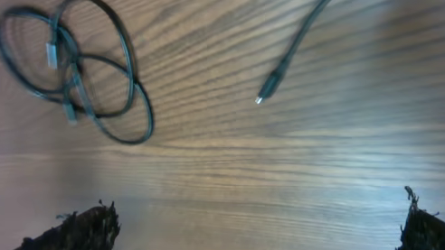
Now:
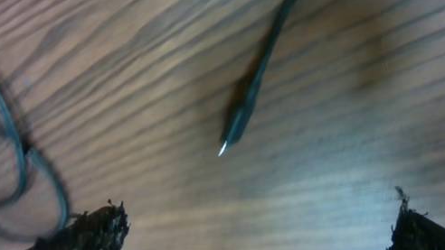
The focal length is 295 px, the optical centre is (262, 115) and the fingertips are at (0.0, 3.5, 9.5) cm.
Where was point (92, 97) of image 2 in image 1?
[181, 54]
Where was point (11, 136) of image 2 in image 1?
[127, 72]
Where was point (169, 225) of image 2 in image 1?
[216, 146]
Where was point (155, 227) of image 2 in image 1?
[206, 147]
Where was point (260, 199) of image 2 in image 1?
[279, 138]
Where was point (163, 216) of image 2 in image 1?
[212, 139]
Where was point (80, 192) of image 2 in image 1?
[162, 115]
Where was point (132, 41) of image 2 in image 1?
[213, 23]
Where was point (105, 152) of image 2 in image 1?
[182, 91]
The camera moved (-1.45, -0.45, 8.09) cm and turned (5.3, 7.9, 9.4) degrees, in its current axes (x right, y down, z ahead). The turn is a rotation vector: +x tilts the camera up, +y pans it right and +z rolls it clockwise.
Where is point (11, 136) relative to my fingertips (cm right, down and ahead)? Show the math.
Same point in image 1: (127, 72)
Lens distortion: small
With the camera's turn undone = (127, 72) rotated by (-5.3, -7.9, -9.4) degrees = (72, 125)
Disparity in x = 72 - 11 = 61 px
Pixels from centre = 72 - 262 = -190 px
Depth = (focal length * move right - pixels from centre * move ahead) / disparity = (295 * (-1.45) - (-190) * 8.09) / 61 = (-427.75 - (-1537.1)) / 61 = 1109.35 / 61 = 18.2 cm
Right of the camera ≈ -15.7 cm
Down from the camera ≈ 1.3 cm
Offset = (right, down, depth) - fingertips = (-15.7, 1.3, 18.2) - (0.0, 3.5, 9.5) = (-15.7, -2.2, 8.7) cm
Would closing now pinch that exact spot? no
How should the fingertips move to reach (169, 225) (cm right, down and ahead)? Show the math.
Same point in image 1: (216, 146)
Lens distortion: small
With the camera's turn undone = (216, 146) rotated by (-5.3, -7.9, -9.4) degrees = (181, 186)
Disparity in y = 186 - 225 = -39 px
Pixels from centre = 186 - 115 = 71 px
Depth = (focal length * move down - pixels from centre * move ahead) / disparity = (295 * (-0.45) - 71 * 8.09) / (-39) = (-132.75 - 574.39) / (-39) = -707.14 / (-39) = 18.1 cm
Right of the camera = (x - centre x) * depth / focal length = (169 - 262) * 18.1 / 295 = -5.7 cm
Down from the camera = (y - centre y) * depth / focal length = (225 - 115) * 18.1 / 295 = 6.7 cm
Offset = (right, down, depth) - fingertips = (-5.7, 6.7, 18.1) - (0.0, 3.5, 9.5) = (-5.7, 3.2, 8.6) cm
Would closing now pinch that exact spot? no
